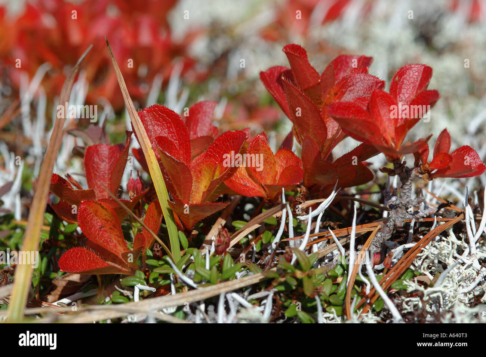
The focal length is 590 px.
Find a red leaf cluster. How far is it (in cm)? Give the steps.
Pixel: (315, 116)
Edges: (300, 46), (343, 186)
Apparent span = sqrt((343 - 300)^2 + (186 - 46)^2) = 146 px
Physical span ≈ 4.1 cm
Depth = focal length * physical span / apparent span = 590 * 4.1 / 146 = 16.6 cm
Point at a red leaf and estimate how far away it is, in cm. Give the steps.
Pixel: (304, 115)
Edges: (284, 79), (322, 145)
Apparent span = sqrt((322 - 284)^2 + (145 - 79)^2) = 76 px
Physical span ≈ 2.1 cm
Depth = focal length * physical span / apparent span = 590 * 2.1 / 76 = 16.3 cm
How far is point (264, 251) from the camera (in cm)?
17.3
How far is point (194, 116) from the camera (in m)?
0.18
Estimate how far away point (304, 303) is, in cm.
15.5
